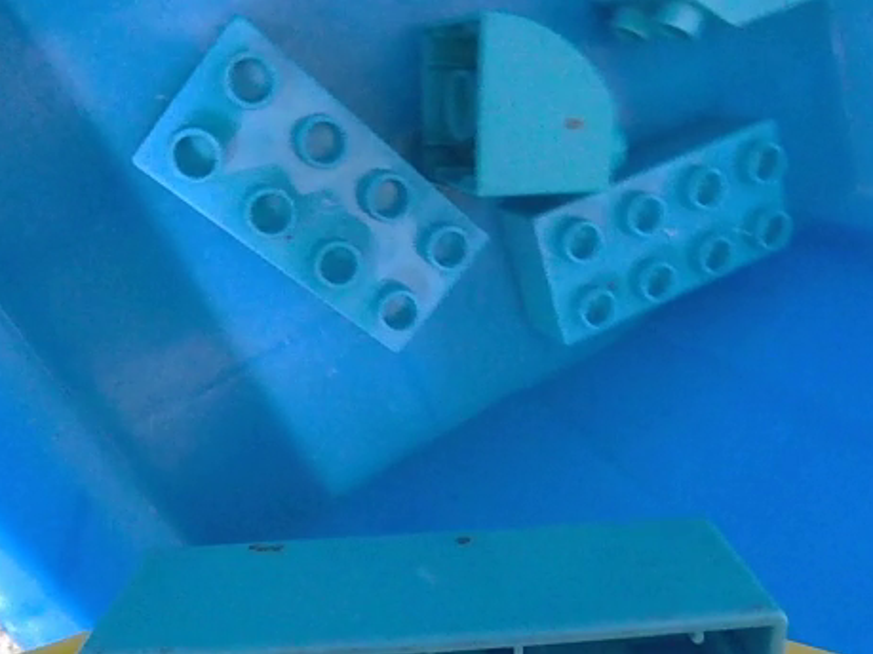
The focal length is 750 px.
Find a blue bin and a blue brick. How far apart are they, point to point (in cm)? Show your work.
Blue bin: pixel (63, 377), depth ≈ 15.8 cm
Blue brick: pixel (253, 141), depth ≈ 13.4 cm
Difference in the image plane ≈ 6.2 cm
Depth difference = 15.8 - 13.4 = 2.4 cm
Distance = √(difference in the image plane² + depth difference²) = √(6.2² + 2.4²) = 6.6 cm
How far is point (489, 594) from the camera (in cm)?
7.6
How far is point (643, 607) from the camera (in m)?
0.072
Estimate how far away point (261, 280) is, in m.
0.163
